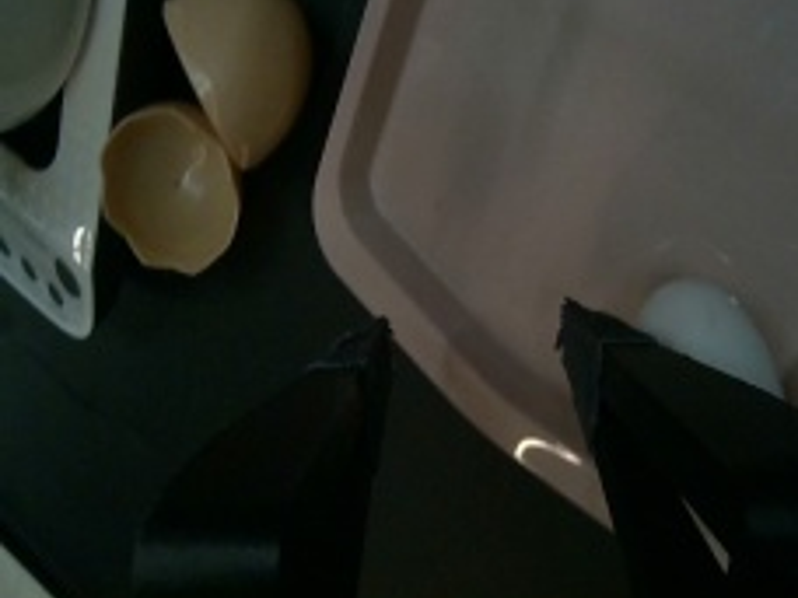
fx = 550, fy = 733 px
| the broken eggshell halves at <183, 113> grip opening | 44 millimetres |
